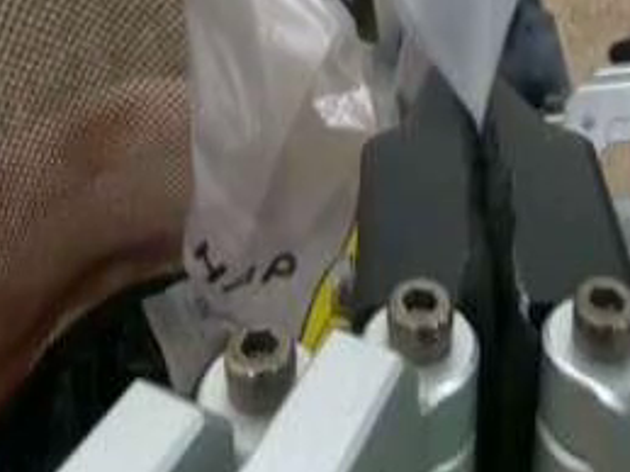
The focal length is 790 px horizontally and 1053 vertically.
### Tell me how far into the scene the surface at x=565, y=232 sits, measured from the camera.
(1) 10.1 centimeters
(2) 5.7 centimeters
(1)

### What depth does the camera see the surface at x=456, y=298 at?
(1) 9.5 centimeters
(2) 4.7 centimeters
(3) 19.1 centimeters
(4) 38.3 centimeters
(1)

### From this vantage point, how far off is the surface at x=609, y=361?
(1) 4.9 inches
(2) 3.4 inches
(2)

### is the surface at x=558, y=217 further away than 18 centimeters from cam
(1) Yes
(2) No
(2)

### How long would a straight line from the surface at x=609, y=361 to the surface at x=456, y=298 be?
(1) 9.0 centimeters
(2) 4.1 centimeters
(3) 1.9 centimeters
(3)

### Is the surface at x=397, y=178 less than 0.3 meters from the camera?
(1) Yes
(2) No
(1)

